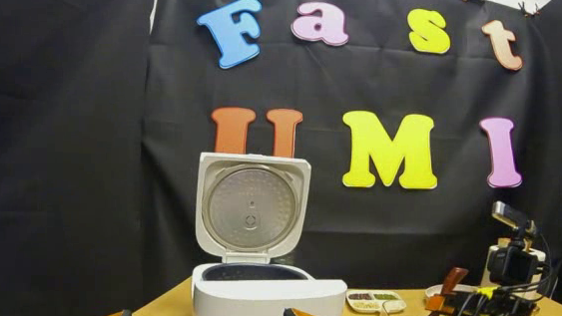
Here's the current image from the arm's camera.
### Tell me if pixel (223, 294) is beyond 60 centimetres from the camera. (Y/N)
N

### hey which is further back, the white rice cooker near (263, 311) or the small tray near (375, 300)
small tray

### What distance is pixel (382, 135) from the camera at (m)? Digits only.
1.076

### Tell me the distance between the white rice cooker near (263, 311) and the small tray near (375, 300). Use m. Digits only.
0.527

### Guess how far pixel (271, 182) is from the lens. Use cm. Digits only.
63.1

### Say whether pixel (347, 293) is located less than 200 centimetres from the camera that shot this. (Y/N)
Y

